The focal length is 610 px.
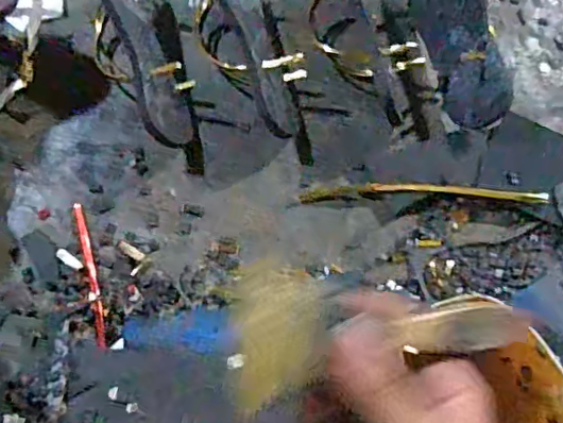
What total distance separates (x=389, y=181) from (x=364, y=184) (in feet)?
0.09

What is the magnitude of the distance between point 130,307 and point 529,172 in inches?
17.54

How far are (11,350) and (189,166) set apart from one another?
0.832ft

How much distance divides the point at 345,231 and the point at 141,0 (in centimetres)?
33.7

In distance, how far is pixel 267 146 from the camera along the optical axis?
665mm

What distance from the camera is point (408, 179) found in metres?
0.66

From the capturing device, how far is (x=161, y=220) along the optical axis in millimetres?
644

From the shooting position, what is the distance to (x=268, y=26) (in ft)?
2.26

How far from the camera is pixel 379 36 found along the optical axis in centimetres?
69.3

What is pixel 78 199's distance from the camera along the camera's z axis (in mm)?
641

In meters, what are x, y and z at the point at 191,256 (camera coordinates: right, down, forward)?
(-0.093, 0.047, 0.631)

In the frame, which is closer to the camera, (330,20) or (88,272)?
(88,272)

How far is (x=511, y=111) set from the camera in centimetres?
68.4

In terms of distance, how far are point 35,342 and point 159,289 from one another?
0.13 meters

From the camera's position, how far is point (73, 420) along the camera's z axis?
55.0 centimetres

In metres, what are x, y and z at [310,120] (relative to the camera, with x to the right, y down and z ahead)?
(0.032, -0.100, 0.674)

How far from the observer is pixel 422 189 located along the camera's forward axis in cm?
65.6

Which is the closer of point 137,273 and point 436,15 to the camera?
point 137,273

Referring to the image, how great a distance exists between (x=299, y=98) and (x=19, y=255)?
0.34m

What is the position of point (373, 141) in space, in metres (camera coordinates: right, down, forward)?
(0.101, -0.076, 0.671)
